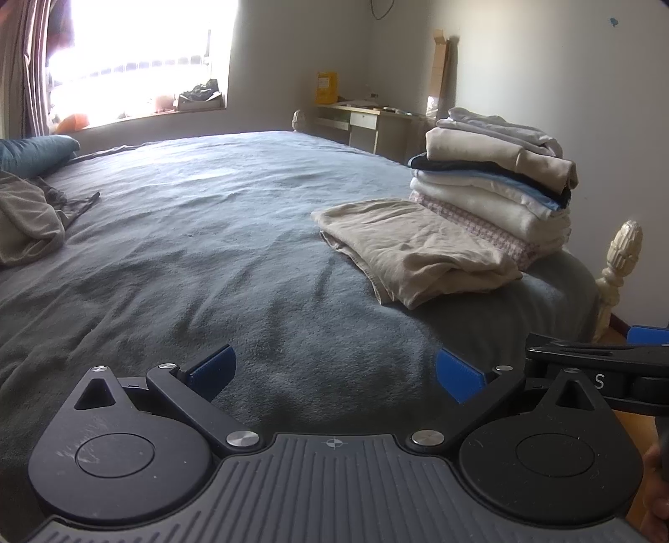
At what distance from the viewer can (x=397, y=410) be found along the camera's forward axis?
239mm

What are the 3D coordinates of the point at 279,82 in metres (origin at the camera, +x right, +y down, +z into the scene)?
(-0.397, -1.393, 1.938)

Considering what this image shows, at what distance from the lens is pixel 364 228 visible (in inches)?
16.29

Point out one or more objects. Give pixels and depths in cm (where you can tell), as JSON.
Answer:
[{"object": "blue pillow", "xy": [35, 153]}, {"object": "grey bed cover", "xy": [217, 234], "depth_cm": 45.6}, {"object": "desk", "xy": [368, 125], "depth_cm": 177.2}, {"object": "folded beige garment", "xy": [412, 249]}]

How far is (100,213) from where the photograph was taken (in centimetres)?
51.2

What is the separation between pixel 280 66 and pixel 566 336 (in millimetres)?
2314

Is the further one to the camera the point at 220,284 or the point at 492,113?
the point at 492,113

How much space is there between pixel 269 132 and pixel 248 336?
1437 millimetres

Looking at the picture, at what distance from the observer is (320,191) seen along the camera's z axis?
0.682m

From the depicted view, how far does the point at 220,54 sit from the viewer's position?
182.6 centimetres

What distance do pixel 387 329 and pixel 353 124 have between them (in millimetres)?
1891

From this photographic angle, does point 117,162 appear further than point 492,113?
No

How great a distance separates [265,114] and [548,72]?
73.79 inches

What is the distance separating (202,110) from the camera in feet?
5.988

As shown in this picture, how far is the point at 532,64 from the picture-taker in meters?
1.160

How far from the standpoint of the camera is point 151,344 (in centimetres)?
25.1

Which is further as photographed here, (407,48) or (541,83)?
(407,48)

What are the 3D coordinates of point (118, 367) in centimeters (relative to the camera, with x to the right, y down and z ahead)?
(-19.2, 8.2, 22.1)
